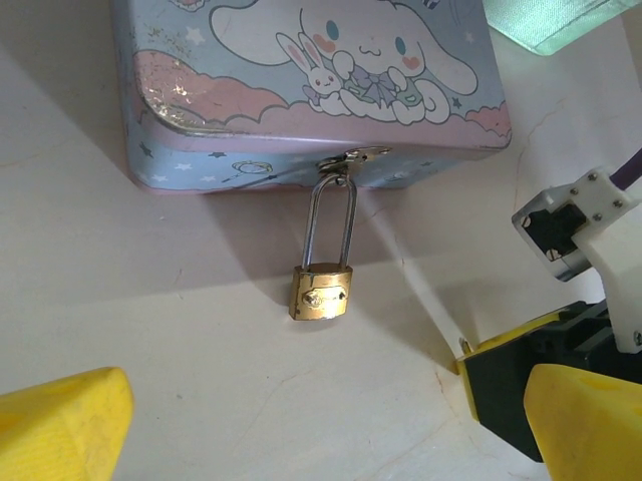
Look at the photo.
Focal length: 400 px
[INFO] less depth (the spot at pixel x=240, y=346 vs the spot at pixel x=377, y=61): spot at pixel x=377, y=61
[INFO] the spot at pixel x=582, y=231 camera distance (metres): 0.169
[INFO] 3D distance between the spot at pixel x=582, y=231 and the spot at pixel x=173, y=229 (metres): 0.181
